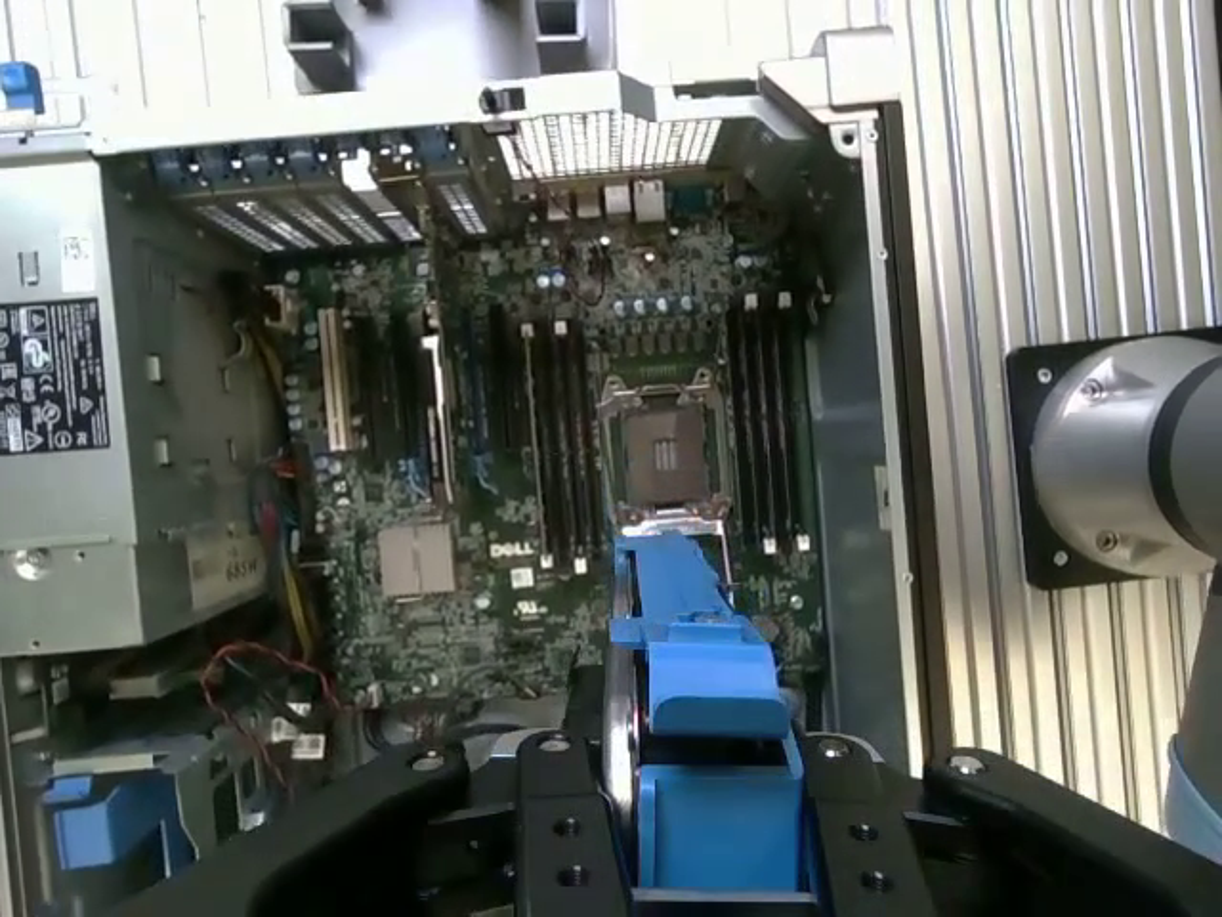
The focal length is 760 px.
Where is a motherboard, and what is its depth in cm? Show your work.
Pixel: (566, 386)
Edges: (301, 458), (810, 433)
Size in the image = √((810 - 301)² + (458 - 433)²) = 510 px
Real size ≈ 31.6 cm
Depth = focal length · real size / size in the image = 760 · 31.6 / 510 = 47.1 cm
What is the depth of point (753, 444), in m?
0.470
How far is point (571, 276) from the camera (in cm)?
46.5
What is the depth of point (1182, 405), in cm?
39.3
